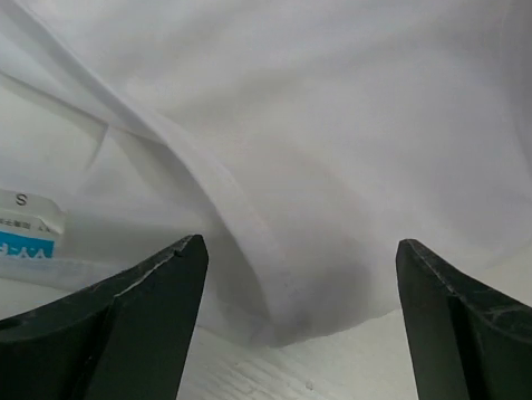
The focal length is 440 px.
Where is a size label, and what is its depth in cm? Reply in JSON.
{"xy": [22, 226], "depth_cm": 15.3}
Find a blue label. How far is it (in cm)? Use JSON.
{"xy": [7, 244], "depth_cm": 15.1}
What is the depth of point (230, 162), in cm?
17.8
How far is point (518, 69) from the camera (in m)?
0.227
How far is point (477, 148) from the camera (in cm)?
21.6
